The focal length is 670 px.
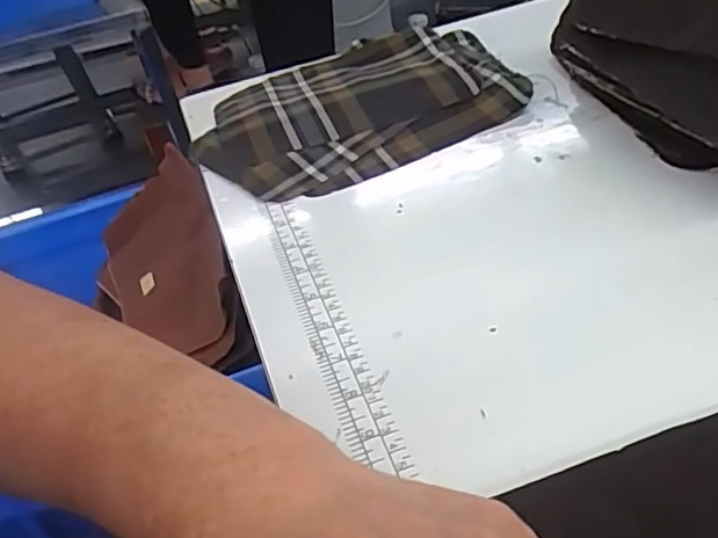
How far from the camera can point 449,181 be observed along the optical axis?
432 mm

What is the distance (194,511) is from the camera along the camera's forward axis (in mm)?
203

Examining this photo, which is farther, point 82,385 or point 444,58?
point 444,58

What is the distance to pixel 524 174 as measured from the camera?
43.1 centimetres

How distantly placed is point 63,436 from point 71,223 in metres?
0.615

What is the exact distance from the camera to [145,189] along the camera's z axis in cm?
78.9

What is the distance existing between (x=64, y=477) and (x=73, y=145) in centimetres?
201.5

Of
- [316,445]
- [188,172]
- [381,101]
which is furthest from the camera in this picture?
[188,172]

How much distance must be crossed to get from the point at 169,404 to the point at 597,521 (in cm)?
16.4

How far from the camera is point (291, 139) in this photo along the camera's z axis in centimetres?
49.5

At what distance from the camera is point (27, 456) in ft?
0.824

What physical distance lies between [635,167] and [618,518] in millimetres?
244

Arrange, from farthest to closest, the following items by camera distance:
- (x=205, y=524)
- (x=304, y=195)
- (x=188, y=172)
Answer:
(x=188, y=172) → (x=304, y=195) → (x=205, y=524)

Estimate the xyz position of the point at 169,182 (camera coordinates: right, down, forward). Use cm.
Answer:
(-20.8, -9.4, 77.1)

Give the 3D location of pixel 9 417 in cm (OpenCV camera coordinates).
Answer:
(-12.8, 5.5, 25.4)

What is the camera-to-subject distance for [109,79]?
2.633m

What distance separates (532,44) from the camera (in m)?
0.598

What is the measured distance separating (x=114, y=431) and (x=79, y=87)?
2.761 meters

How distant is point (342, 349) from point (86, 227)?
1.843 ft

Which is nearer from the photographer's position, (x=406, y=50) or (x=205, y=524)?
(x=205, y=524)

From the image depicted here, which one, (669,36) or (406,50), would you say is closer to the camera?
(669,36)

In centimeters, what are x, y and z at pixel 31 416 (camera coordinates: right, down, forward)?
(-11.6, 5.3, 24.6)

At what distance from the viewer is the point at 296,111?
0.528 m
